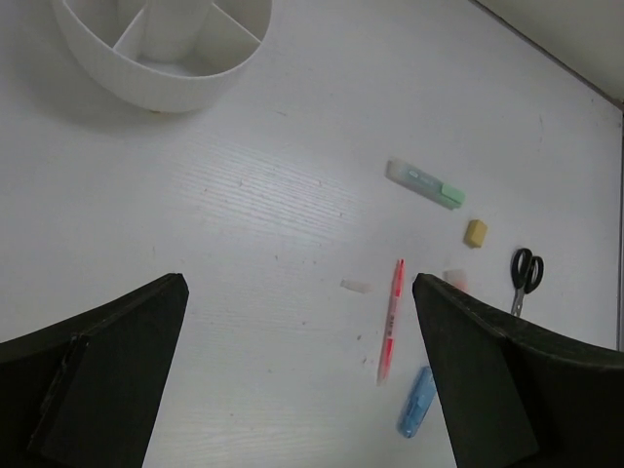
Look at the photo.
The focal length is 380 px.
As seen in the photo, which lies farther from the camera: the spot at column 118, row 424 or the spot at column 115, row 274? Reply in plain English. Depth comparison of the spot at column 118, row 424 and the spot at column 115, row 274: the farther is the spot at column 115, row 274.
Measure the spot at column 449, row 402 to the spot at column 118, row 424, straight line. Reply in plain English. The actual distance between the spot at column 449, row 402 and the spot at column 118, row 424 is close to 9.3 cm.
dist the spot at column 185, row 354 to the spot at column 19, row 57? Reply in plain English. The spot at column 185, row 354 and the spot at column 19, row 57 sit about 27.1 cm from each other.
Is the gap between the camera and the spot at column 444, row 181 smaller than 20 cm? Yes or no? no
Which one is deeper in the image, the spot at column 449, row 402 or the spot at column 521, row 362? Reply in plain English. Seen from the camera, of the spot at column 521, row 362 and the spot at column 449, row 402 the further one is the spot at column 449, row 402.
